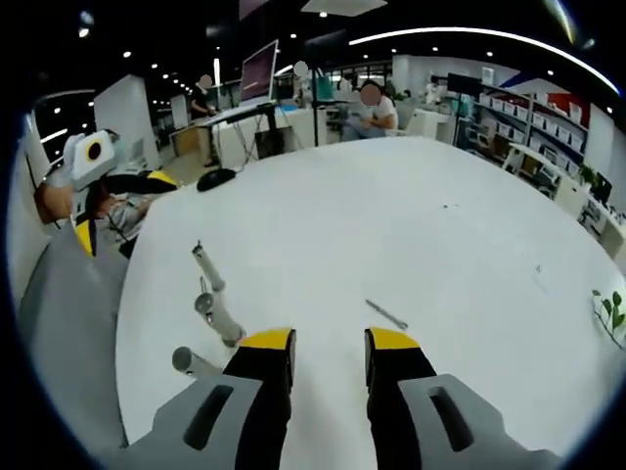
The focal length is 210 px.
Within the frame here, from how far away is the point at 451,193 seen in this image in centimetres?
39.0

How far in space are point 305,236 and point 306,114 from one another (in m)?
1.972

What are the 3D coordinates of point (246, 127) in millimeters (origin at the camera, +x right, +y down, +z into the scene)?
(-740, -1063, 1698)

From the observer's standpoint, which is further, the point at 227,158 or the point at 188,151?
the point at 188,151

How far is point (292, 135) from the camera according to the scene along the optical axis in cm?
192.0

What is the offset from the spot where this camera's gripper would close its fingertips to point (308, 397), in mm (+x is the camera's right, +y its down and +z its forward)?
(-16, 68, 8)

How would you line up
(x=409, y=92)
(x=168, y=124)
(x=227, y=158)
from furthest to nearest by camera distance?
1. (x=409, y=92)
2. (x=168, y=124)
3. (x=227, y=158)

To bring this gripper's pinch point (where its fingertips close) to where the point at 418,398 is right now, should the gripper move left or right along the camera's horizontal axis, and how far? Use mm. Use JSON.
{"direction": "right", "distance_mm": 26}

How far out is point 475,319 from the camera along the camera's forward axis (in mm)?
170

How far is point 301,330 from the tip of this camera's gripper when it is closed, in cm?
6.9

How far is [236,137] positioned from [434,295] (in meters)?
2.117

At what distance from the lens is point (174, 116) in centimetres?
343.7

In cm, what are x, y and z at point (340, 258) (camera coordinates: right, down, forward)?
(2.1, 2.5, 25.8)

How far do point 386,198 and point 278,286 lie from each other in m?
0.259

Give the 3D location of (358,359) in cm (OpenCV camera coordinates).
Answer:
(3.0, 10.7, 15.8)

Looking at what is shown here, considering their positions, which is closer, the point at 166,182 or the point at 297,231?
the point at 166,182

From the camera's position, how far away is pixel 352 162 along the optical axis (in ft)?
1.742

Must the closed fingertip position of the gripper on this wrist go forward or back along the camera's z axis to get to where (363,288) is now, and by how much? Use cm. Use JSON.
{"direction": "forward", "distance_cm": 9.5}

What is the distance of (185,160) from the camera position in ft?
12.369

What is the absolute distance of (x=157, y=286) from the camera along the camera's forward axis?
221 millimetres

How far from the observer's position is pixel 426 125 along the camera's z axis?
8.916ft

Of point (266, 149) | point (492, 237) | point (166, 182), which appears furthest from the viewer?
point (266, 149)

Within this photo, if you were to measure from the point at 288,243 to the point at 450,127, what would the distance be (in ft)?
13.141

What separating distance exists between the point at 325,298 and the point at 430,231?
196 mm

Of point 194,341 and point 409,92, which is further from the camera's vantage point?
point 409,92

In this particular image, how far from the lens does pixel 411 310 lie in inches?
7.57

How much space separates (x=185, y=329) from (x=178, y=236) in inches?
7.99
